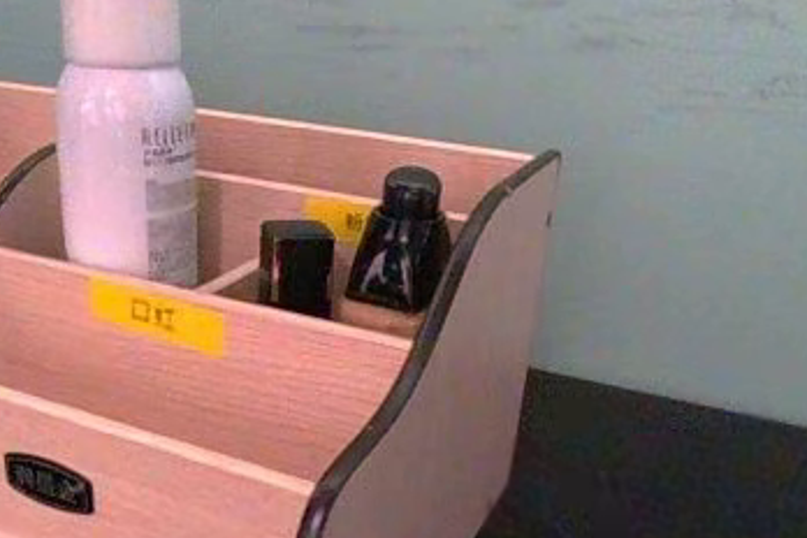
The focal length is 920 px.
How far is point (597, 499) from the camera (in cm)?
38.0
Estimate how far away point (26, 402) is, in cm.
24.1
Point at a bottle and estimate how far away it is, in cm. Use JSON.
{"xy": [126, 105], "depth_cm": 27.3}
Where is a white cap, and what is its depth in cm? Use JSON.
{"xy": [119, 3], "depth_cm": 26.3}
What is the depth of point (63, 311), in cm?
29.7
